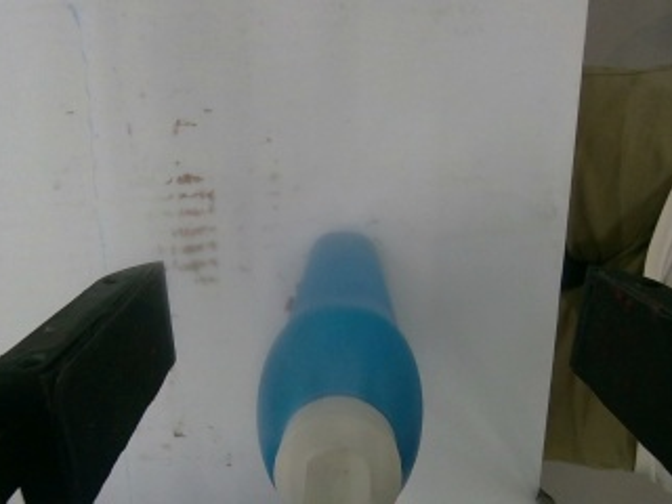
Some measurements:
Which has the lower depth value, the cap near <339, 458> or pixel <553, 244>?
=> cap near <339, 458>
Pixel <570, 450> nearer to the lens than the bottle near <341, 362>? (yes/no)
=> No
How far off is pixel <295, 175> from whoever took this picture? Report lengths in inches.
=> 11.2
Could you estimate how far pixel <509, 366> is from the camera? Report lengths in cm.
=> 30.7
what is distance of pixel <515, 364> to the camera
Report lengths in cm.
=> 30.6
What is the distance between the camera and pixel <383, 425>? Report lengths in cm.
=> 11.9
